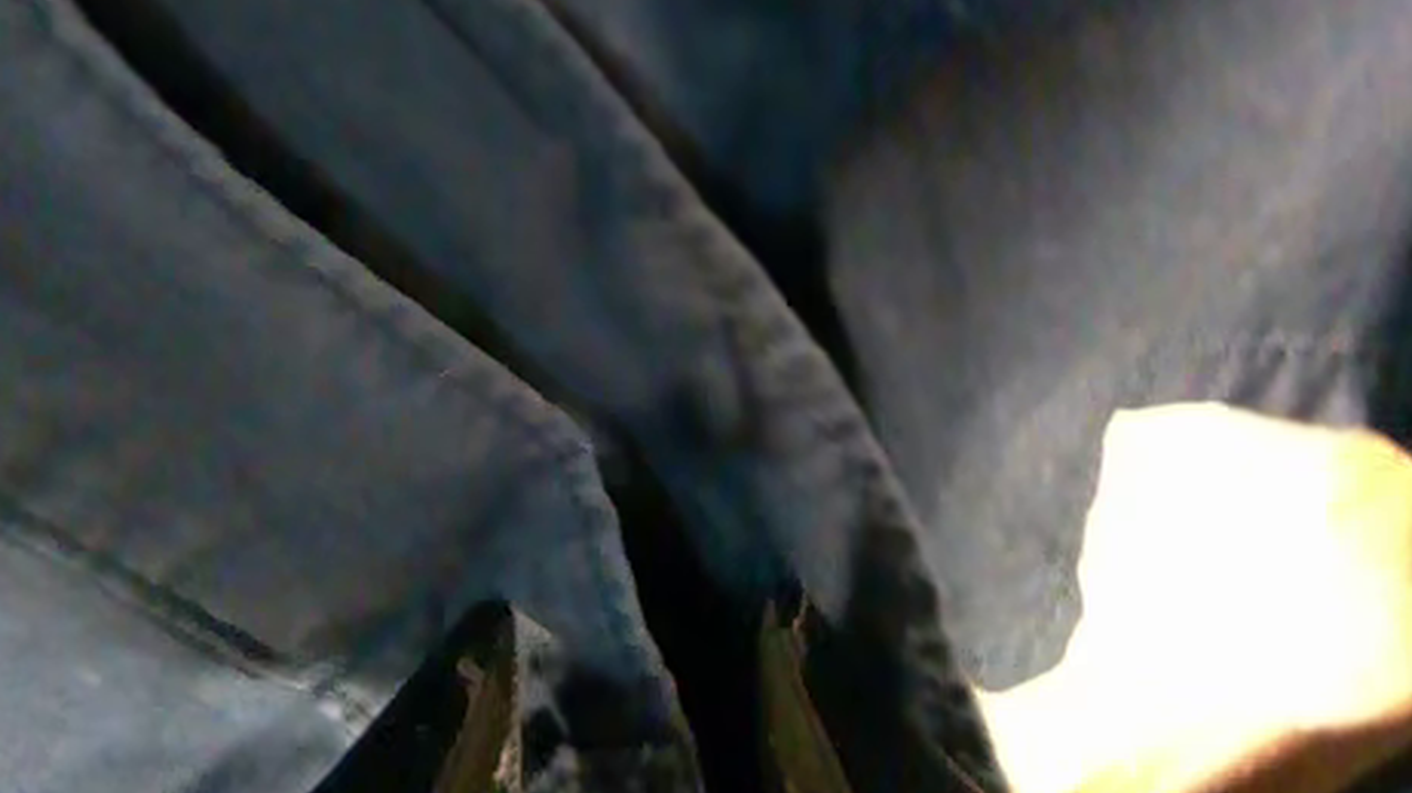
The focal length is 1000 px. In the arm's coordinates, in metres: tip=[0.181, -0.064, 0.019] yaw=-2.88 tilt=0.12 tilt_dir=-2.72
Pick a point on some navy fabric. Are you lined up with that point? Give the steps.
Navy fabric: pixel (614, 595)
Going straight down, the gripper lands at: (607, 540)
Gap right in the image: about 0.001 m
Gap up in the image: about -0.005 m
Image right, in the arm's axes = (cos(yaw), sin(yaw)) = (cos(-2.88), sin(-2.88)) = (-0.966, -0.259)
Image up, in the arm's axes = (-sin(yaw), cos(yaw)) = (0.259, -0.966)
Move = gap right * image right + gap up * image up = 0.001 * (-0.966, -0.259) + (-0.005) * (0.259, -0.966) = (-0.002, 0.005) m
New position = tip + move = (0.181, -0.064) + (-0.002, 0.005) = (0.179, -0.059) m
Length of the move = sqrt((-0.002)^2 + 0.005^2) = 0.005 m
Lined up (within 0.02 m)? 0.005 < 0.02, so yes
